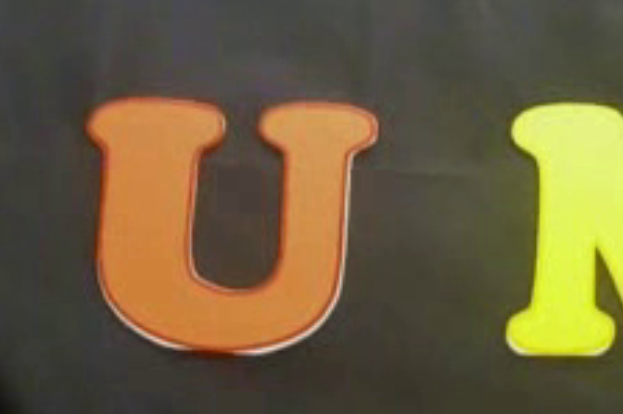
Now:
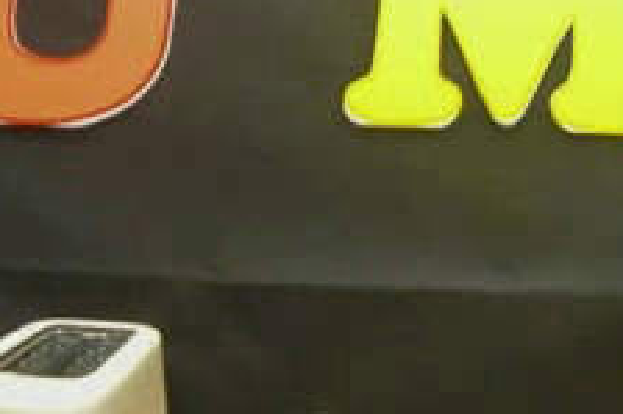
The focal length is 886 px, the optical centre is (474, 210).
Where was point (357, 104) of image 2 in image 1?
[519, 335]
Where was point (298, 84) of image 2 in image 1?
[465, 316]
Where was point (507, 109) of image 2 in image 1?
out of view
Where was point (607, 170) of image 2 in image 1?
out of view
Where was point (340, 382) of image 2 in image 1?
out of view
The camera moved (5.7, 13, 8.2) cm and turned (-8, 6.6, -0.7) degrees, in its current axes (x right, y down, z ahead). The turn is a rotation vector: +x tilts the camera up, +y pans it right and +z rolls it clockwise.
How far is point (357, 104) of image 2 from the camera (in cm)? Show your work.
Match in image 1: (519, 335)
Lens distortion: too large to triangulate
Estimated depth: about 85.8 cm
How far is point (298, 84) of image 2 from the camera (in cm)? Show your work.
Match in image 1: (465, 316)
Lens distortion: too large to triangulate
Estimated depth: about 84.8 cm
